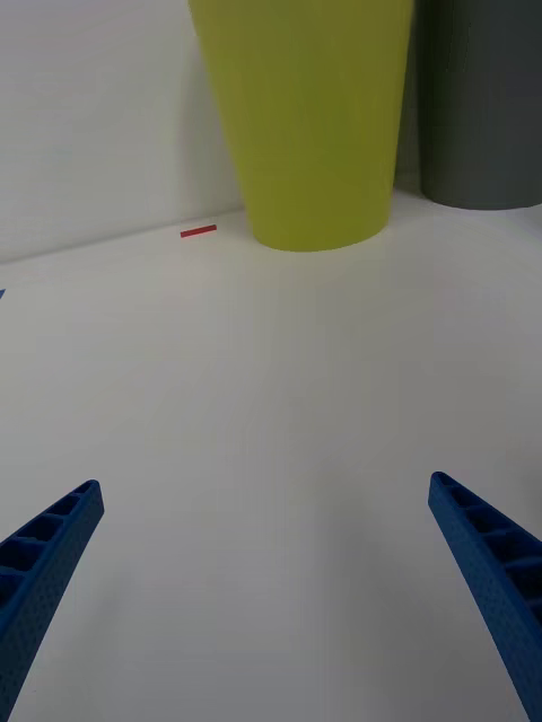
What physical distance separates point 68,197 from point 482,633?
57.5cm

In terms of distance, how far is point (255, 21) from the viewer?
12.57 inches

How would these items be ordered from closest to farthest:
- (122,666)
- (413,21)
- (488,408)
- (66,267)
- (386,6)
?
1. (122,666)
2. (488,408)
3. (386,6)
4. (413,21)
5. (66,267)

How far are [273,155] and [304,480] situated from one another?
29.5 cm

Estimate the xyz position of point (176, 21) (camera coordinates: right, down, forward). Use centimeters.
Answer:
(-9.6, -35.4, 45.4)

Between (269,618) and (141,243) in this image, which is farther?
(141,243)

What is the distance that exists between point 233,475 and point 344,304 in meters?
0.184

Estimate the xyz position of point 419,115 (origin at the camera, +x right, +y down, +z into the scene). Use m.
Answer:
(0.175, -0.289, 0.512)

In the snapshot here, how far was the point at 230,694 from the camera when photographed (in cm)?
16.5

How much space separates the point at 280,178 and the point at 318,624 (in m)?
0.361

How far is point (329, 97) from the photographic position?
35.4 cm

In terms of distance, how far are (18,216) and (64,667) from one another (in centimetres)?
51.7

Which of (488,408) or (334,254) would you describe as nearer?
(488,408)

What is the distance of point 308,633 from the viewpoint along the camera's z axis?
0.177 metres

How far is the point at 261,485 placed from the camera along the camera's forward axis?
0.237 metres

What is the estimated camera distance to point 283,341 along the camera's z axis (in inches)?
13.25

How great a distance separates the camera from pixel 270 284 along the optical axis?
0.410 metres

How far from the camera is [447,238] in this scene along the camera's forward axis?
43.3 cm

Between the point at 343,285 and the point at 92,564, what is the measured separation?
286 mm

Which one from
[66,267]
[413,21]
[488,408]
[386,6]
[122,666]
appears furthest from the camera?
[66,267]

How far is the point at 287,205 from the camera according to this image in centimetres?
43.0

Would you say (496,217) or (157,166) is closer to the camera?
(496,217)

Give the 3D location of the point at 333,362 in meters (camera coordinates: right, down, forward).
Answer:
(0.045, 0.000, 0.309)
